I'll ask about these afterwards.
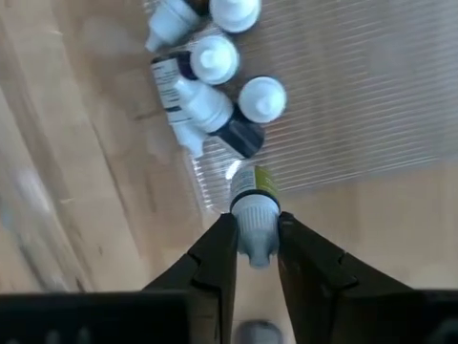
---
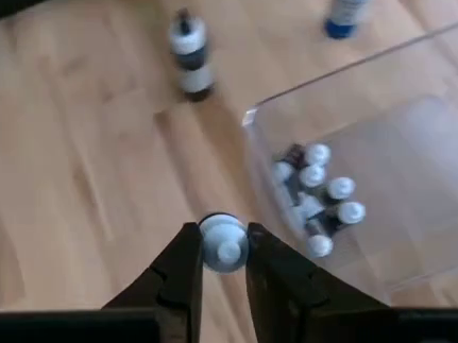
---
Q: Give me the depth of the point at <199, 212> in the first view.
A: Somewhere near 17.9 cm.
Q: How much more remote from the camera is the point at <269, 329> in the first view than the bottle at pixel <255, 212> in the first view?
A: By about 9.5 cm.
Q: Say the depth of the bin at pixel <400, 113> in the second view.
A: Around 36.9 cm.
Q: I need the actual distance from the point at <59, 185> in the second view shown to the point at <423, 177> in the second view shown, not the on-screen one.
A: Best guess: 36.7 cm.
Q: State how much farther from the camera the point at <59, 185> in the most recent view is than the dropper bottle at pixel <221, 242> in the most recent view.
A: The point at <59, 185> in the most recent view is farther by 25.4 cm.
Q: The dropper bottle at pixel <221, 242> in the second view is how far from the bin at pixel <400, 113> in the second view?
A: I'd say 33.5 cm.
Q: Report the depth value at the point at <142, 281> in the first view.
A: That's 19.6 cm.
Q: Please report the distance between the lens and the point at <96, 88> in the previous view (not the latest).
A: Around 15.9 cm.
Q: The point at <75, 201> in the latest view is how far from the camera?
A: It's about 34.4 cm away.
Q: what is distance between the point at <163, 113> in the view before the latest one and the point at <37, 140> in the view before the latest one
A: Approximately 7.3 cm.
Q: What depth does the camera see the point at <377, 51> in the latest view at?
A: Its depth is about 39.3 cm.
